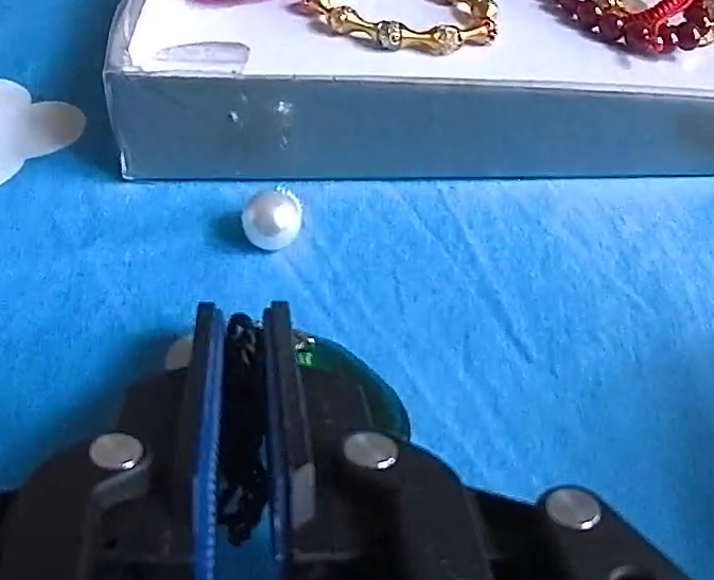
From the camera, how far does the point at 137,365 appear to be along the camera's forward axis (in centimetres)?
12.8

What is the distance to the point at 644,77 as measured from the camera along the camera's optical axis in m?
0.225

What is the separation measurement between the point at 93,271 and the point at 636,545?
123 millimetres

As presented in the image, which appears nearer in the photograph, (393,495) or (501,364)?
(393,495)

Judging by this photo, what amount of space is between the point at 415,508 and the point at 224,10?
0.682 ft

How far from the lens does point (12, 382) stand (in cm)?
12.0

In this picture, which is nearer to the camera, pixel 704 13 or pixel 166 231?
pixel 166 231

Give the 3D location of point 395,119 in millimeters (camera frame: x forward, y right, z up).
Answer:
(156, 10, 41)

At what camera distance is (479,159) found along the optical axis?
0.171 metres

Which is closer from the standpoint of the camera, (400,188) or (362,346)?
(362,346)

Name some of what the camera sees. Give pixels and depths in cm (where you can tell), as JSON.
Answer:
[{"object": "grey cardboard tray", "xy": [459, 137], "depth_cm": 16.4}, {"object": "green oval glass pendant", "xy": [353, 370]}]

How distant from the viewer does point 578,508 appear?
0.075 m

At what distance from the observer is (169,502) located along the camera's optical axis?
0.243 feet

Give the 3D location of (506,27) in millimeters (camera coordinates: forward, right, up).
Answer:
(238, 62, 100)

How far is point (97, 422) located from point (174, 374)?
0.033m

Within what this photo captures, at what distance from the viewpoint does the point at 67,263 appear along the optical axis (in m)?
0.142

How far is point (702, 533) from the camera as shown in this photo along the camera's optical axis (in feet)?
0.375

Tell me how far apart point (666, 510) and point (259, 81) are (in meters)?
0.130
